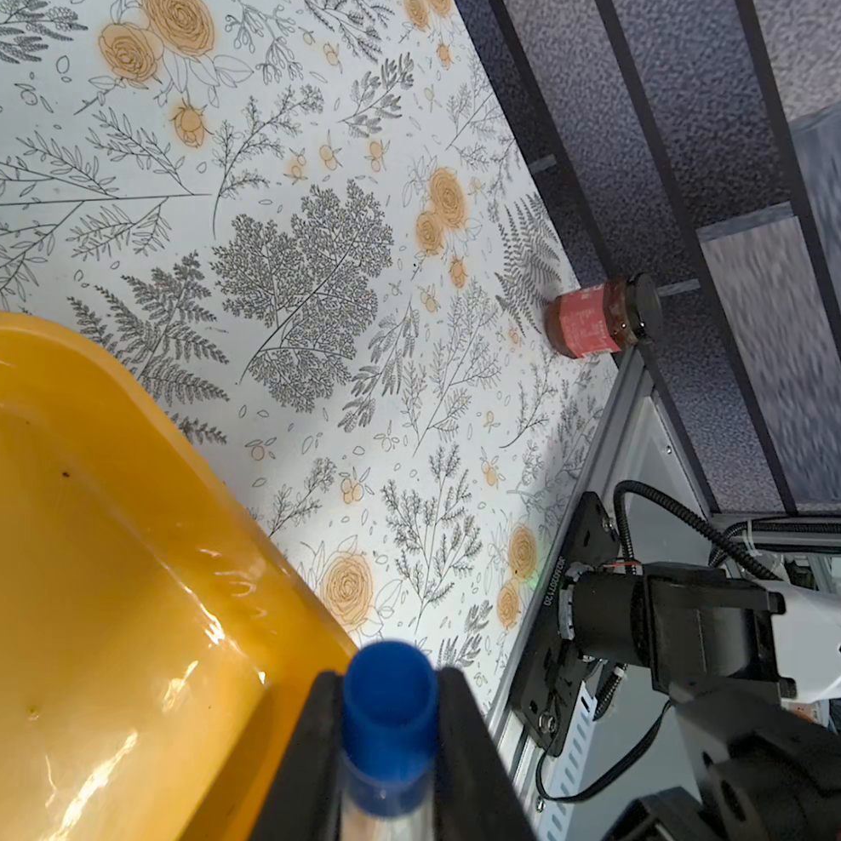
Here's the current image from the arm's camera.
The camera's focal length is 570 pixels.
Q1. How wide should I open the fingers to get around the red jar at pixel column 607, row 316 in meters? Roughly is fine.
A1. ~0.05 meters

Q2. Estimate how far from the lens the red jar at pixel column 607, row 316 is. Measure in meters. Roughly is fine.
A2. ~0.47 meters

